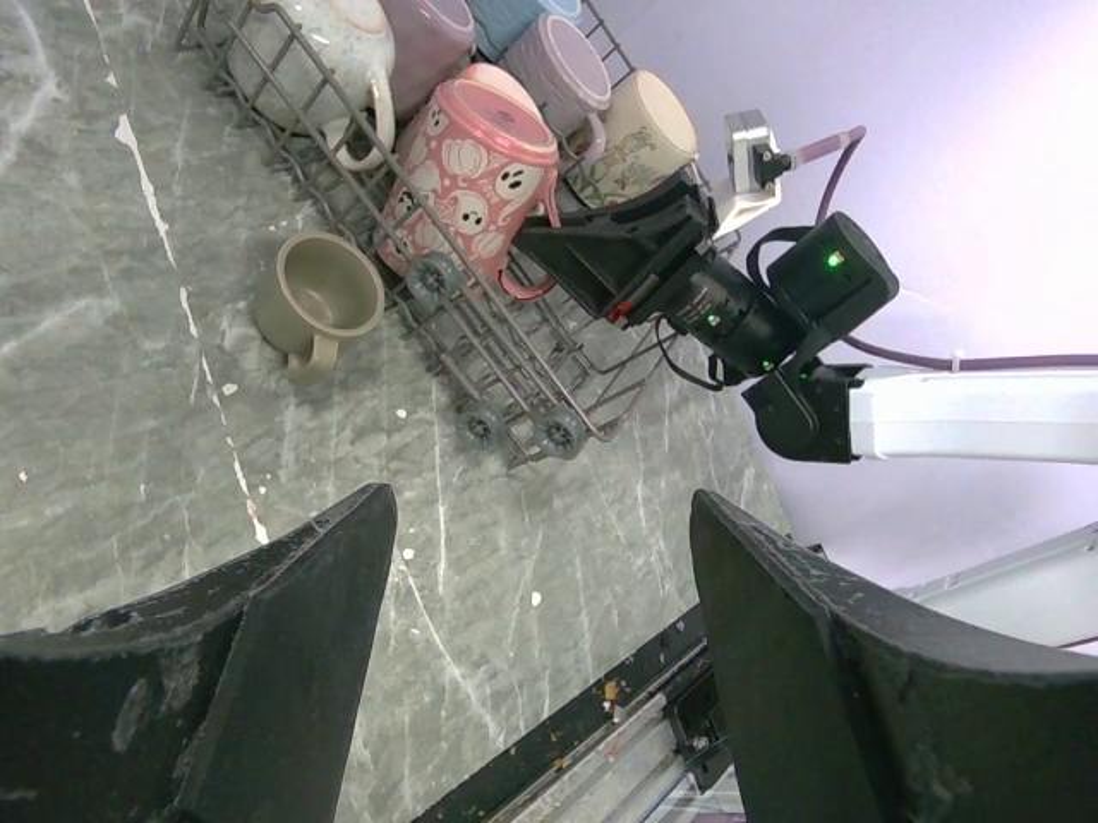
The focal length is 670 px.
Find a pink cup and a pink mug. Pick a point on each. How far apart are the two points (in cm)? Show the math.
Pink cup: pixel (433, 30), depth ≈ 47.5 cm
Pink mug: pixel (482, 153), depth ≈ 39.6 cm
Difference in the image plane ≈ 12.8 cm
Depth difference = 47.5 - 39.6 = 7.9 cm
Distance = √(difference in the image plane² + depth difference²) = √(12.8² + 7.9²) = 15.0 cm
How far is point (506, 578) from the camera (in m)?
0.462
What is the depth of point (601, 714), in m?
0.497
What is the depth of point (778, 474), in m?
0.838
